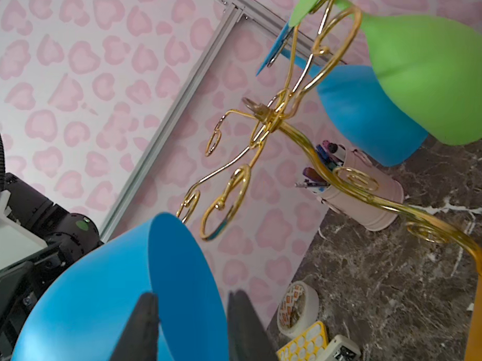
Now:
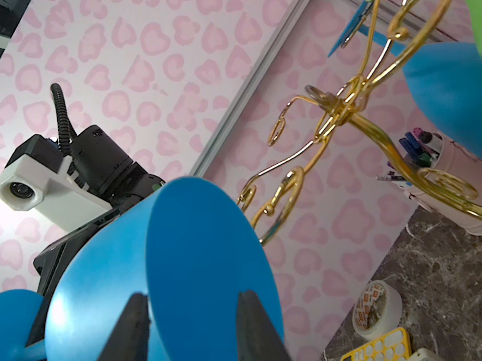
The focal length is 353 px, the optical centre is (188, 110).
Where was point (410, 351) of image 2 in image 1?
[328, 341]
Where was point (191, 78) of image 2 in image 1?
[121, 98]
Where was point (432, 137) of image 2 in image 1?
[338, 148]
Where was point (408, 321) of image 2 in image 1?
[324, 314]
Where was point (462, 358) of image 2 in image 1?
[369, 338]
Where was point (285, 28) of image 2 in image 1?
[211, 51]
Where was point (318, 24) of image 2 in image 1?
[240, 49]
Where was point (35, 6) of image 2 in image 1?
out of view
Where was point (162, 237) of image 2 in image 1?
on the gripper
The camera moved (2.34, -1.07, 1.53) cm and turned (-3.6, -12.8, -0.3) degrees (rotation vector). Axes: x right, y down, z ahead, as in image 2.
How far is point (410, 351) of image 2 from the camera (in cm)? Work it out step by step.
Same point in image 1: (328, 341)
Lens distortion: small, but non-square pixels can throw off triangulation
Depth ≈ 50.1 cm
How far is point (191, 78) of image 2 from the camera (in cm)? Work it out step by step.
Same point in image 1: (121, 98)
Lens distortion: small
With the camera's turn undone = (121, 98) rotated by (3.6, 12.8, 0.3) degrees = (201, 76)
Disparity in x = 201 − 191 = 10 px
Pixels from centre = 201 − 188 = 13 px
Depth = (focal length × move right − pixels from centre × move ahead) ÷ disparity = (353 × 2.34 − 13 × 1.53) ÷ 10 = (826.02 − 19.89) ÷ 10 = 806.13 ÷ 10 = 80.6 cm
